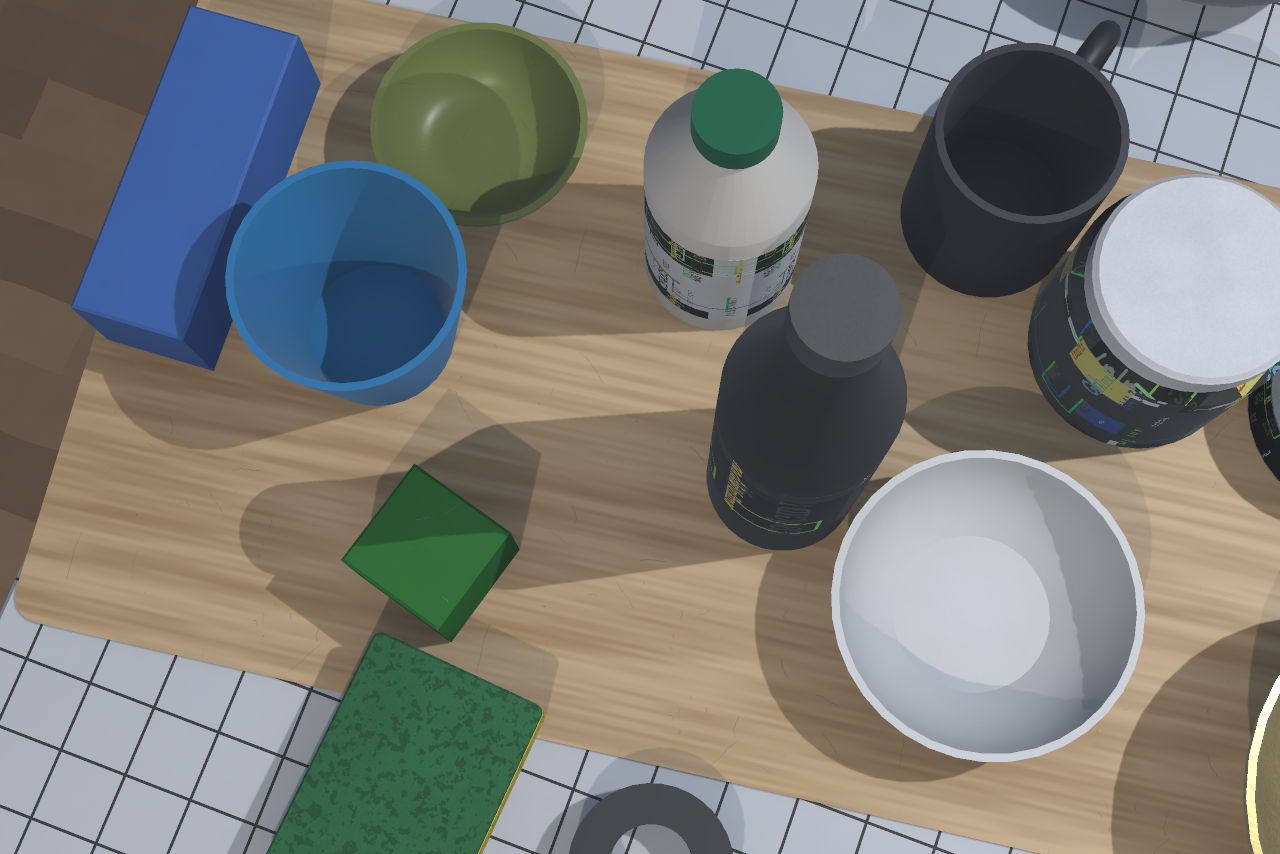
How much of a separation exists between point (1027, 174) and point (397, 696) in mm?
331

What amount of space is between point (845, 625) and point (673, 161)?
186 mm

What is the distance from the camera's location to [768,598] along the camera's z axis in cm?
65.9

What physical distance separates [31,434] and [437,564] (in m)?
0.836

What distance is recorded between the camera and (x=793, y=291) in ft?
1.461

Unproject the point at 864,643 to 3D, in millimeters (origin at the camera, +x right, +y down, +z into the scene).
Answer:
(85, 82, 637)

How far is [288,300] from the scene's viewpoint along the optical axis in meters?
0.659

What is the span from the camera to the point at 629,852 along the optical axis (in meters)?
0.639

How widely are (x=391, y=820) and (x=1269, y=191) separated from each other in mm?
435

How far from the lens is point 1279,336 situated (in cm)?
58.1

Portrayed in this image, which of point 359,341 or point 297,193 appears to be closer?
point 297,193

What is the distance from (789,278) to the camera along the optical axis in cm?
66.7

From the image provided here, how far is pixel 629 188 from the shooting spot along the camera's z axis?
69.7 centimetres

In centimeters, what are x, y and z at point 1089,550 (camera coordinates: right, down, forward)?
(17.2, 4.7, 64.0)

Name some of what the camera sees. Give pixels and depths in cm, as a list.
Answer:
- jar (1162, 312): 58.3 cm
- bowl (988, 606): 65.3 cm

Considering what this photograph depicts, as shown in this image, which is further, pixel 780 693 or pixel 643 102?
pixel 643 102

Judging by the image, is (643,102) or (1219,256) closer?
(1219,256)

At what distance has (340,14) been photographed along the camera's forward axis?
2.349 feet
